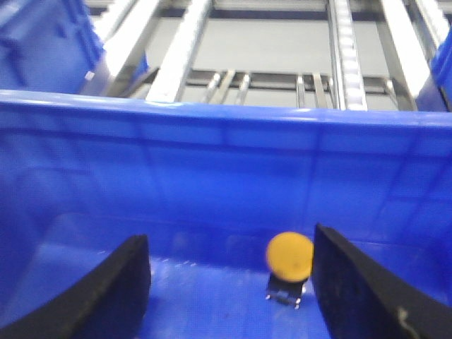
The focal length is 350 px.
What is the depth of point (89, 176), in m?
0.333
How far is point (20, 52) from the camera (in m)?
0.395
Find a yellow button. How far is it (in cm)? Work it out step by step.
Pixel: (289, 250)
Edges: (289, 232), (289, 282)
Span in the image = 282 - 232 = 50 px
Physical span: about 3.7 cm
Distance = focal length * physical span / span in the image = 350 * 3.7 / 50 = 25.9 cm
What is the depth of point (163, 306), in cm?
32.5
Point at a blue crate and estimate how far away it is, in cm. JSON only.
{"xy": [207, 179], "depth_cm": 30.8}
